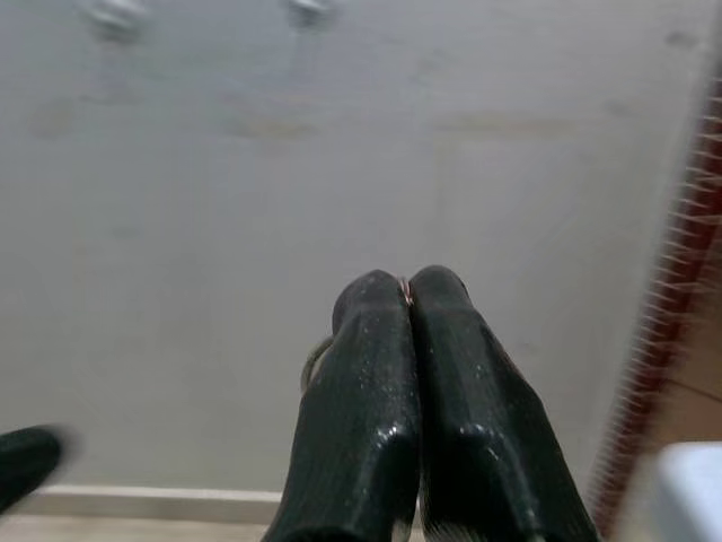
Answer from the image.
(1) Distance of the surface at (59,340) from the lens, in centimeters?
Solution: Maybe 78.9 cm.
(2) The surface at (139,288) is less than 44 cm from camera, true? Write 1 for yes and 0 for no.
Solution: 0
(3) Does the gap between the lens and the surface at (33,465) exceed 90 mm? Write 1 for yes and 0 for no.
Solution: 1
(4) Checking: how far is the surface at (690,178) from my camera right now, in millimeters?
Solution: Roughly 580 mm from the viewpoint.
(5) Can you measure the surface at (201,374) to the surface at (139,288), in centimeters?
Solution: Around 17.7 cm, point to point.
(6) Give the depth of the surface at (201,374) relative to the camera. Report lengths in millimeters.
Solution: About 783 mm.
